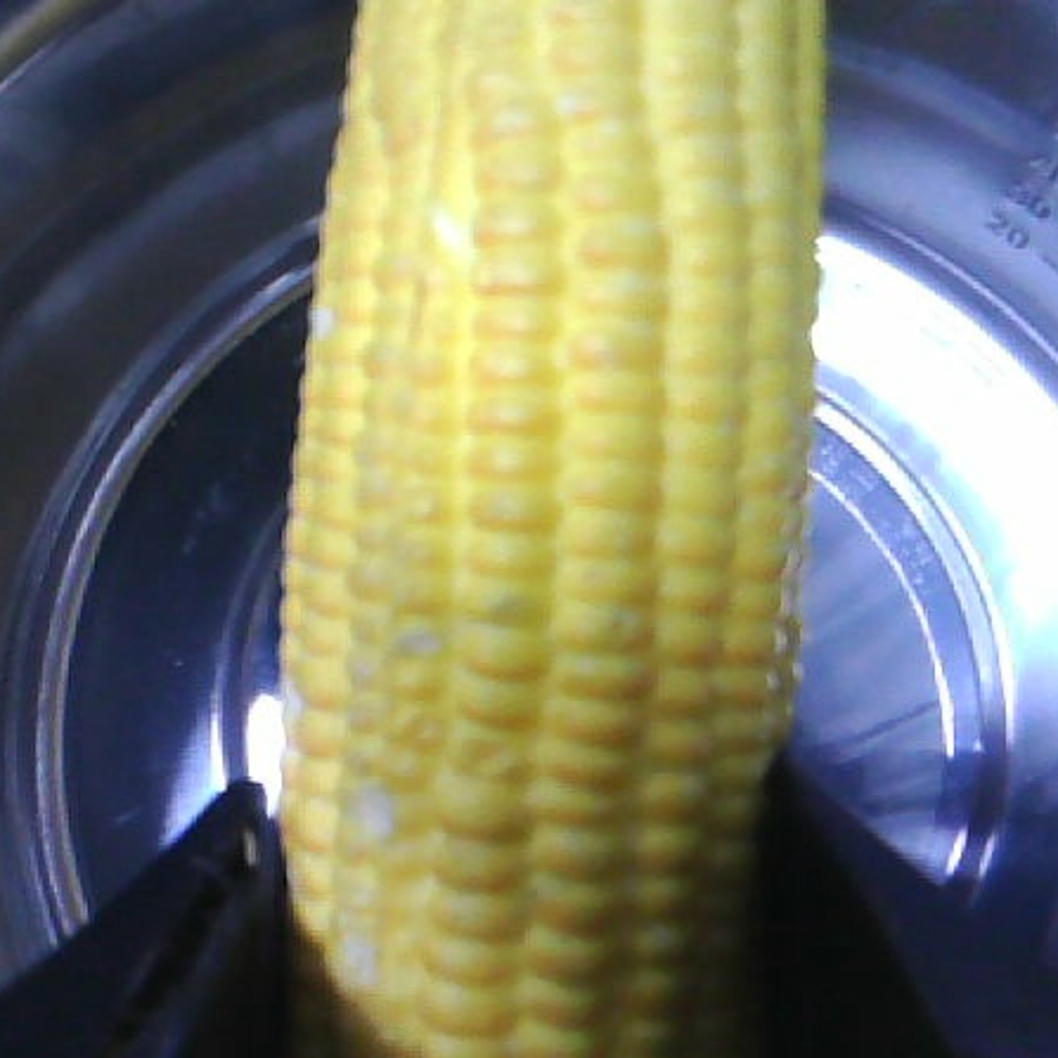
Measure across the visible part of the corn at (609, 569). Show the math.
Actual size ≈ 4.3 cm
Opposite edges: (287, 557), (793, 576)
Apparent size = sqrt((793 - 287)^2 + (576 - 557)^2) = 506 px
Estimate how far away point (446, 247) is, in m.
0.090
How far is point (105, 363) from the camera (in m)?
0.178
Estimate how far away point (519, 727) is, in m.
0.088
